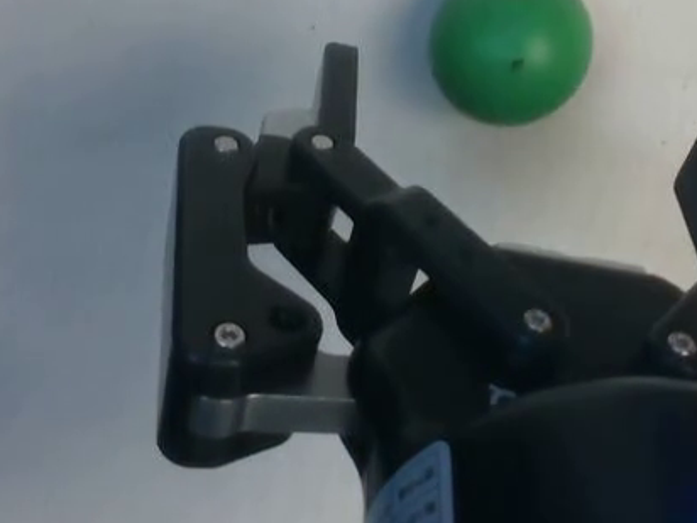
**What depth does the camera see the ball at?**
about 25.6 cm

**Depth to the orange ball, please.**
no orange ball visible

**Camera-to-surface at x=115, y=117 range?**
about 32.0 cm

